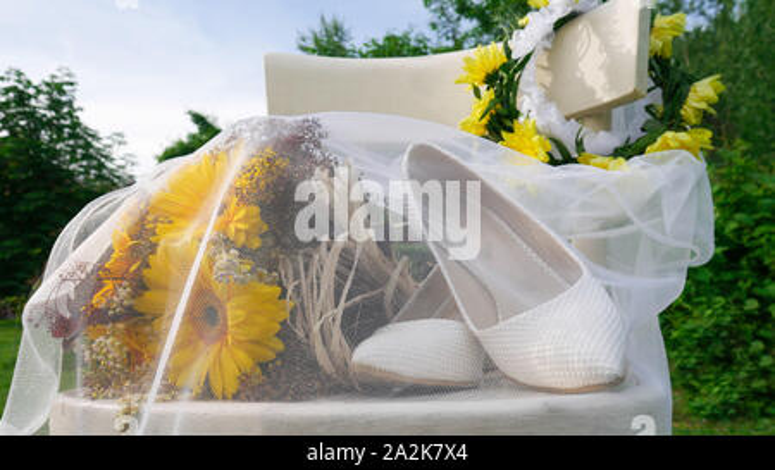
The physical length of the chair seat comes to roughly 414 mm.
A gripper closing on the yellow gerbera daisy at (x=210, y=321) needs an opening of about 110 mm.
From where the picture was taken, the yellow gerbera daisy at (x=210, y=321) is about 520 mm away.
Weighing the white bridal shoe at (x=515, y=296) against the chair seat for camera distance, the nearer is the chair seat.
